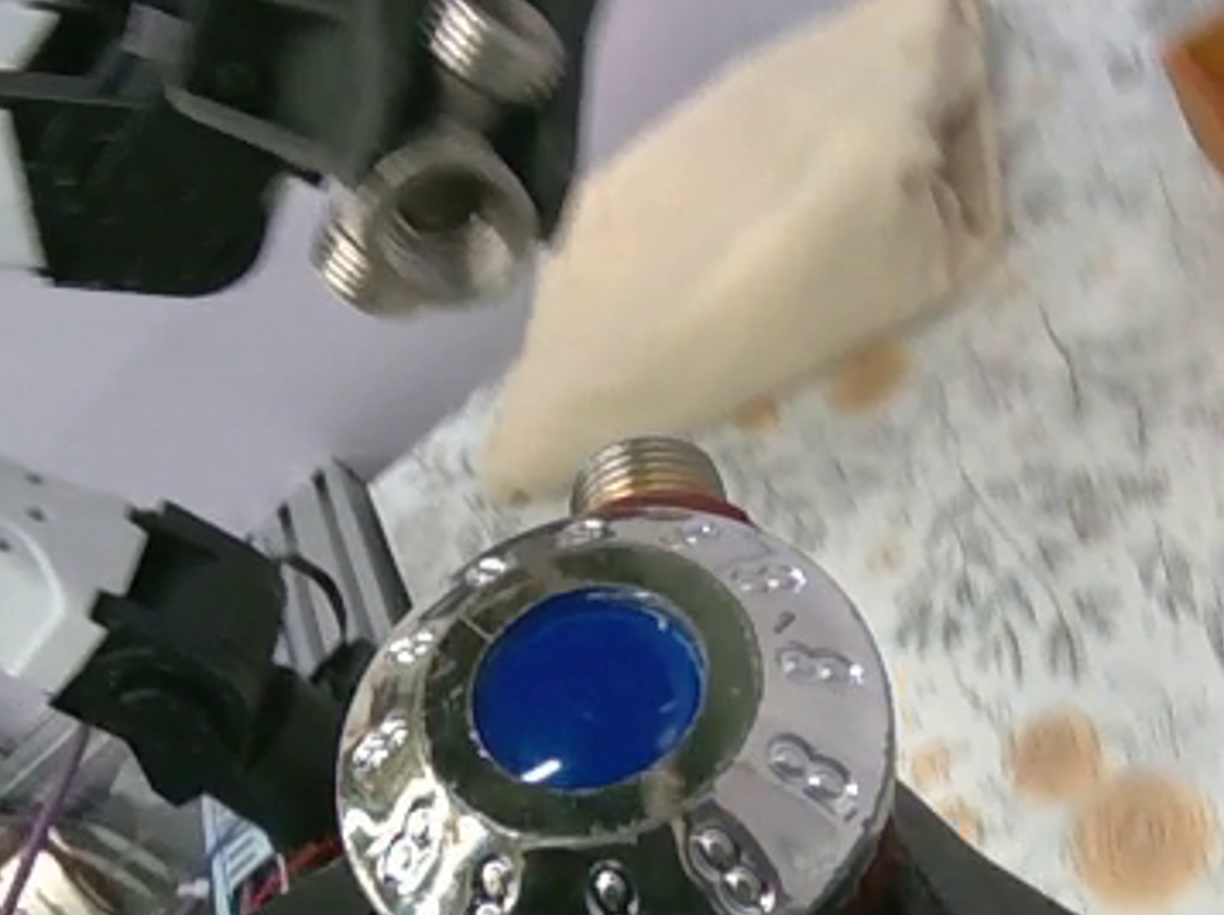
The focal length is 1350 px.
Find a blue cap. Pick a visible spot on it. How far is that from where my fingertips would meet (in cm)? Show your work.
Where the fingertips would meet: pixel (664, 776), depth ≈ 14.9 cm
Blue cap: pixel (584, 697), depth ≈ 8.8 cm
Forward = object depth − fingertip depth = 8.8 − 14.9 = -6.1 cm
Right of the fingertips ≈ -0.5 cm
Down from the fingertips ≈ -1.3 cm
Straight-line distance = √(forward² + right² + down²) = √((-6.1)² + (-0.5)² + (-1.3)²) = 6.3 cm
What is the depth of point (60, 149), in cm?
33.5
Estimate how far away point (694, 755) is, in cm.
8.5
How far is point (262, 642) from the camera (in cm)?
51.6
